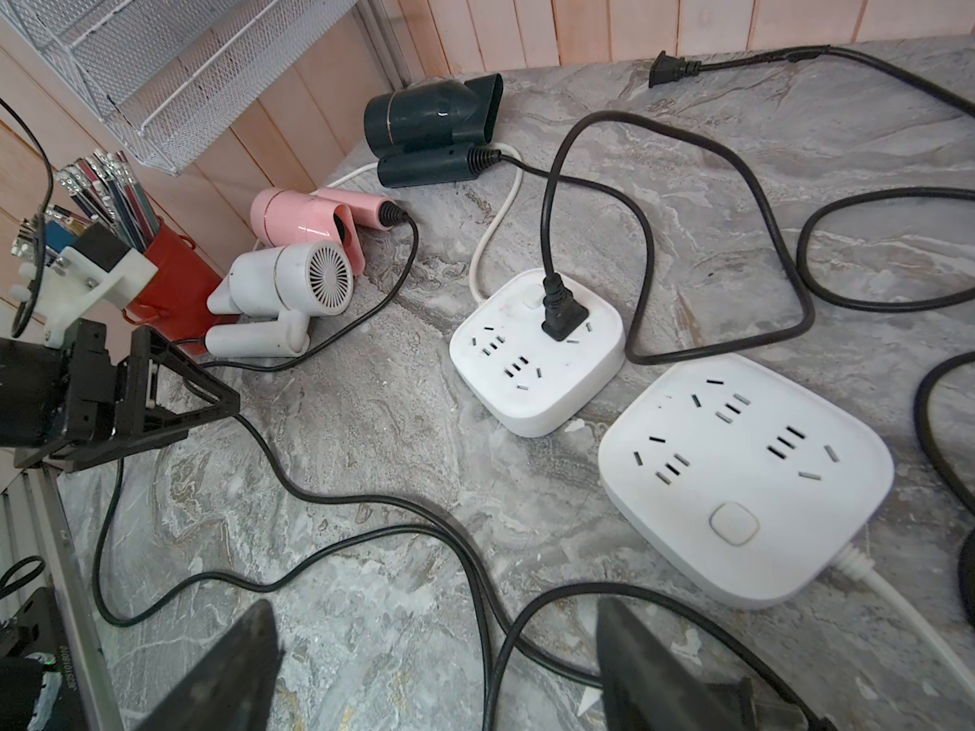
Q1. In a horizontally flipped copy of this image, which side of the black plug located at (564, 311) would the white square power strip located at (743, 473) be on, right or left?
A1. left

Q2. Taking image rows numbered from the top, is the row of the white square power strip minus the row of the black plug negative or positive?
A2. positive

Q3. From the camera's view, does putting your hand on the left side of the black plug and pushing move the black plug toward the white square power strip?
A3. yes

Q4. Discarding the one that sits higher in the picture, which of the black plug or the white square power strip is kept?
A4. the white square power strip

